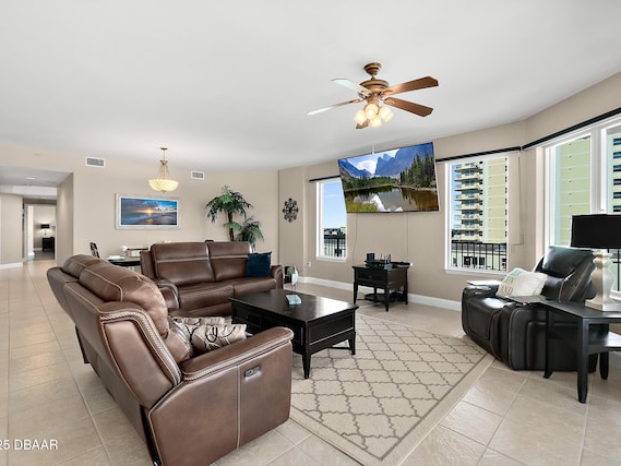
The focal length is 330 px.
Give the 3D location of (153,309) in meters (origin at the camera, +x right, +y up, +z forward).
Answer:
(-0.72, -0.35, 1.52)

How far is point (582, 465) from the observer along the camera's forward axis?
166 cm

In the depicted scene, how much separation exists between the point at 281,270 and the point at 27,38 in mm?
3722

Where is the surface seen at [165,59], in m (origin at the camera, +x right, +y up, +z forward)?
(-1.21, 1.46, 2.78)

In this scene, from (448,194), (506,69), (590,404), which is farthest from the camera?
(448,194)

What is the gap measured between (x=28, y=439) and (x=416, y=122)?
4.71 m

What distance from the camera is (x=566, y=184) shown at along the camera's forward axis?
3.74 metres

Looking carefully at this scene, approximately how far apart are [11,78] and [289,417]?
387cm

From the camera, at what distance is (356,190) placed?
6007 mm

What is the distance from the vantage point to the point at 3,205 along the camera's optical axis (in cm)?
1002

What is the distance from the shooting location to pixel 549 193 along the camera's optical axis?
3959 mm

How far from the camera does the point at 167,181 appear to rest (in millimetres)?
5857

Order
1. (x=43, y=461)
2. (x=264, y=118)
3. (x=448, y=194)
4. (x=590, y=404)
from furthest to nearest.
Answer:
(x=448, y=194) > (x=264, y=118) > (x=590, y=404) > (x=43, y=461)

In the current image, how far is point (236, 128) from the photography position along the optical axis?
15.1 ft

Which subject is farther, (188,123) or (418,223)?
(418,223)

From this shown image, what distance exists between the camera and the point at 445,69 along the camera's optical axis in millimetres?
2872

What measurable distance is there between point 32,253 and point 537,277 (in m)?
16.9

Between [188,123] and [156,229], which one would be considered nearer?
[188,123]

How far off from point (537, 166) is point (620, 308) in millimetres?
2194

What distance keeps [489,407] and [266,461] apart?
1.54m

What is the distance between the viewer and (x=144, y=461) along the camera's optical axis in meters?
1.76

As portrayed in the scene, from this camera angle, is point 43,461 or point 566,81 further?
point 566,81

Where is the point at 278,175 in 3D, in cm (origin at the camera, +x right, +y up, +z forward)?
(-75, 138, 785)
